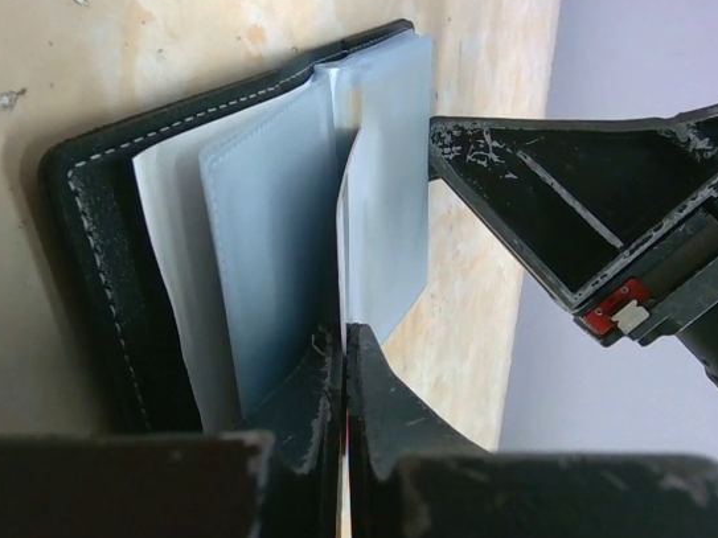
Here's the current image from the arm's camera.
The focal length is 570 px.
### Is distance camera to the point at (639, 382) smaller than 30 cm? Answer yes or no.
No

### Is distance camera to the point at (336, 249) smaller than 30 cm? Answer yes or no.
Yes

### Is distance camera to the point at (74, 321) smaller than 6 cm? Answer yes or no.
No

